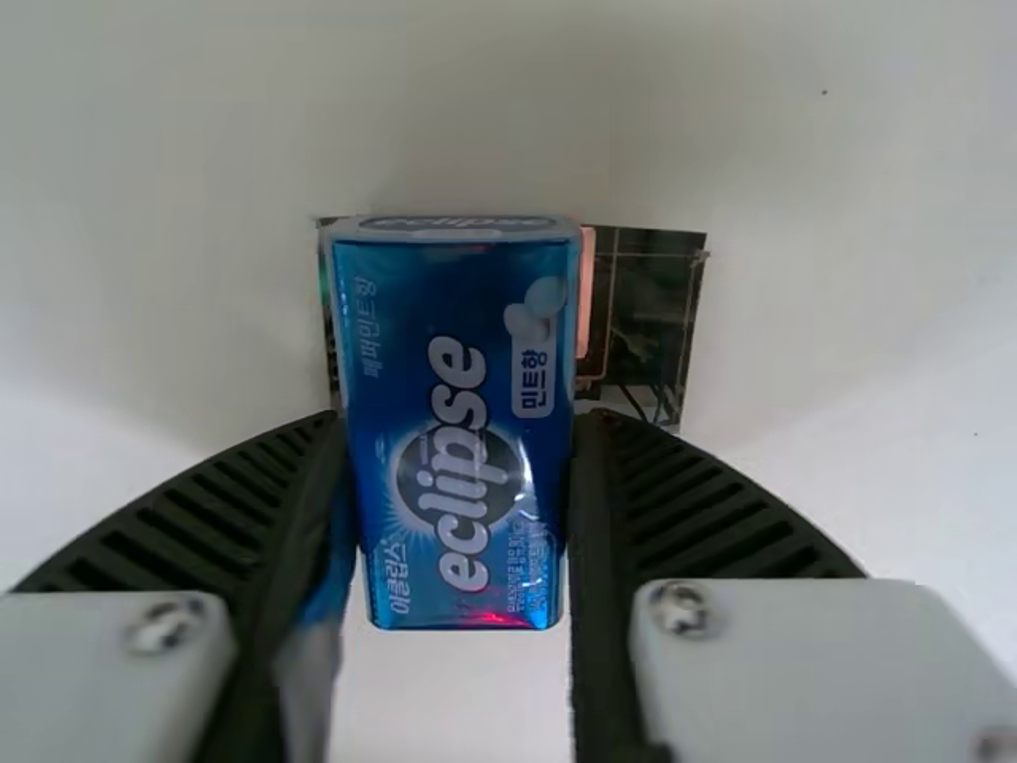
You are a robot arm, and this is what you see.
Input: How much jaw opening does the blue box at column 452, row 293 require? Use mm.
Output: 38mm
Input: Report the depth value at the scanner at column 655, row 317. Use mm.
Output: 115mm
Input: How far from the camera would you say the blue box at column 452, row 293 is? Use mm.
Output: 94mm
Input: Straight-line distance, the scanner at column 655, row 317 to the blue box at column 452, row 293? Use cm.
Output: 4.2cm
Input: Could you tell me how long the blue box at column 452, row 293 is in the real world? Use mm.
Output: 76mm
